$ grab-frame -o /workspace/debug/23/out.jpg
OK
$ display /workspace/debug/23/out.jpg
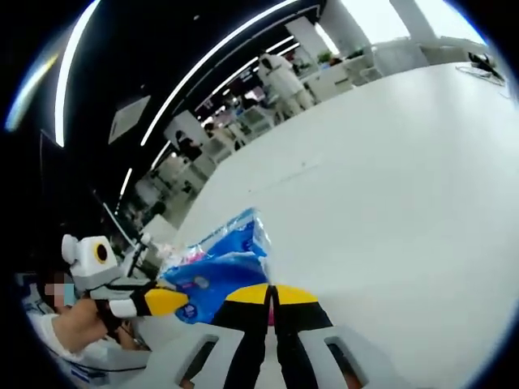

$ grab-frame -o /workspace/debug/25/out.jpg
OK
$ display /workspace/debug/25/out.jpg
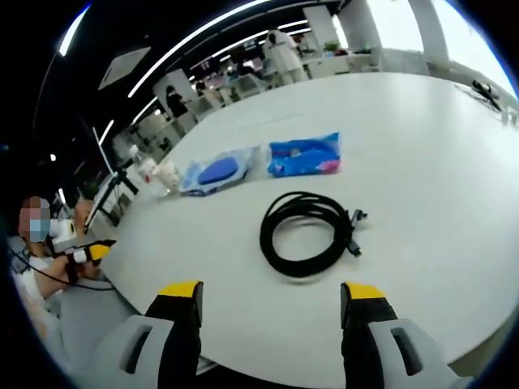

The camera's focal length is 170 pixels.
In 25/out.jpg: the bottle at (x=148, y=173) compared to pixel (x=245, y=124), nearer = bottle at (x=148, y=173)
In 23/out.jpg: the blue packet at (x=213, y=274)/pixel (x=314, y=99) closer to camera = blue packet at (x=213, y=274)
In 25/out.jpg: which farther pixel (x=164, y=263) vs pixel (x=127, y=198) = pixel (x=127, y=198)
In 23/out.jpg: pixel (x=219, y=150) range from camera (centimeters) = 279.8
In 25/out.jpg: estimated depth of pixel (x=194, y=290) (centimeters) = 8.9
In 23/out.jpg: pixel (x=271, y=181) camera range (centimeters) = 52.2
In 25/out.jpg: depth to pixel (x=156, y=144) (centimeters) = 364.3
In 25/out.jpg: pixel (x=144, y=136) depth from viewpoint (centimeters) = 356.0
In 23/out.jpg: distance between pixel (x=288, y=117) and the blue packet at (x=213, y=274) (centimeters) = 305.6
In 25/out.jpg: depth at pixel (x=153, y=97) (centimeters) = 320.4
